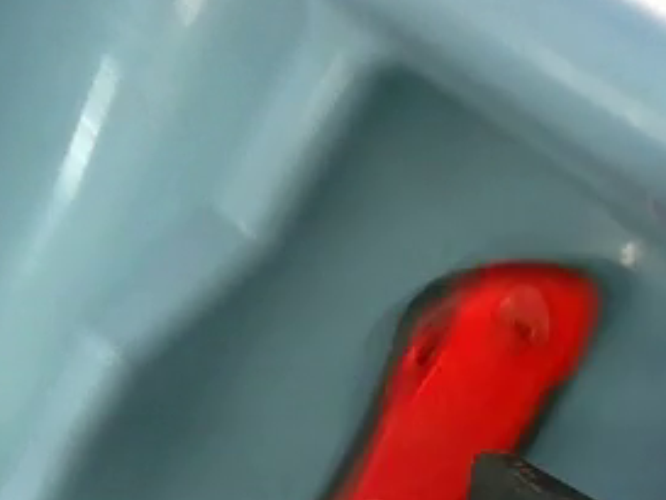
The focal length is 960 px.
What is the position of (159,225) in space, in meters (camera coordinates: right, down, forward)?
(-0.050, -0.007, 0.272)

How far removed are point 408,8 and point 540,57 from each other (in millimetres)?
22

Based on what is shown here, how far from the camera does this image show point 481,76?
146mm

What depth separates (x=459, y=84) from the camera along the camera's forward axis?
0.152m

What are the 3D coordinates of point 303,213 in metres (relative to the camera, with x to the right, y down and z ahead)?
(-0.007, -0.008, 0.211)

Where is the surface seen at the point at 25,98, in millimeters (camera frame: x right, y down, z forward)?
(-90, -45, 278)

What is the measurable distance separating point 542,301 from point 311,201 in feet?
0.173

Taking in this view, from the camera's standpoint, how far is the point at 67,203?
28.7 centimetres

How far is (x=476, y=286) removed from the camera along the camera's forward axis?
207mm

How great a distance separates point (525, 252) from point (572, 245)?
1.1 cm

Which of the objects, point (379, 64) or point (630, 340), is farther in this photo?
point (630, 340)

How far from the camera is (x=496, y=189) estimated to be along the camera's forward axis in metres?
0.220

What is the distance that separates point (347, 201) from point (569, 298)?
0.051m

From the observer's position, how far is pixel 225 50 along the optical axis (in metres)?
0.259

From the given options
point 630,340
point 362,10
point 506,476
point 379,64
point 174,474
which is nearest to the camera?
point 506,476

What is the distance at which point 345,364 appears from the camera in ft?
0.790

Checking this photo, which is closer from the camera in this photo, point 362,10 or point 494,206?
point 362,10

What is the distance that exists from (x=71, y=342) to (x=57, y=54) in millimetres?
107

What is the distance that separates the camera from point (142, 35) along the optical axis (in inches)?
10.63

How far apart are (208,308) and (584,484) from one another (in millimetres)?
95

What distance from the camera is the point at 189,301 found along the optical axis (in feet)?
0.673

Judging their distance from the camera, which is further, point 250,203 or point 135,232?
point 135,232

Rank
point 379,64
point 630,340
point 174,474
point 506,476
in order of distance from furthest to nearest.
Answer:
1. point 174,474
2. point 630,340
3. point 379,64
4. point 506,476
